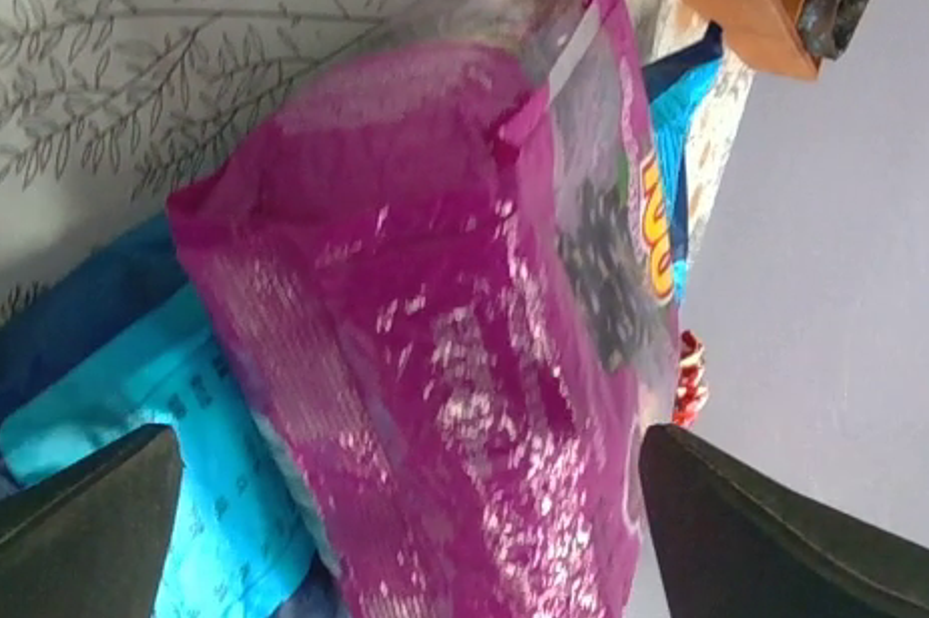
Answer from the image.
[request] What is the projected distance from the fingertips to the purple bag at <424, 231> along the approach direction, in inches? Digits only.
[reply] 0.4
